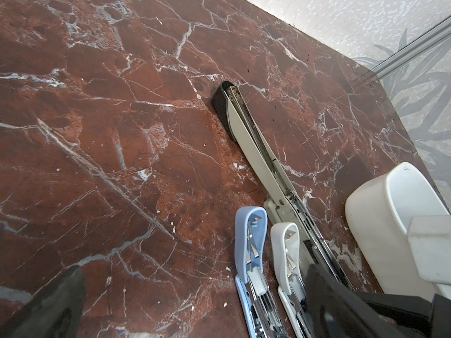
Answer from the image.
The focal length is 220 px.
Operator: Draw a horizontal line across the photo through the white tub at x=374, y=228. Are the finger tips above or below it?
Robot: below
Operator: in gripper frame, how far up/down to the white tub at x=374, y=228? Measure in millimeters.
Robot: down by 116 mm
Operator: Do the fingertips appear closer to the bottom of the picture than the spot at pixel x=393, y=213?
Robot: yes
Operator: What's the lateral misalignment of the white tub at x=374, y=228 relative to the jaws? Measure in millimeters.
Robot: right by 223 mm
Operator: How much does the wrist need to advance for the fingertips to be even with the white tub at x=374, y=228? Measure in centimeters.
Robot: ~14.2 cm
